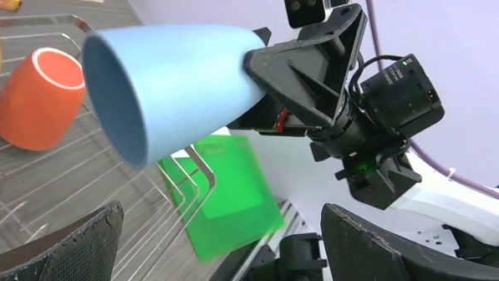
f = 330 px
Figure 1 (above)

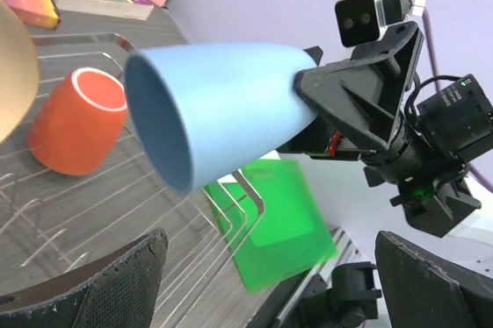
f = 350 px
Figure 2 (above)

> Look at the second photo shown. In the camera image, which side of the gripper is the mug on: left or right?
left
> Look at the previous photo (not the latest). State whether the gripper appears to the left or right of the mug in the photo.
right
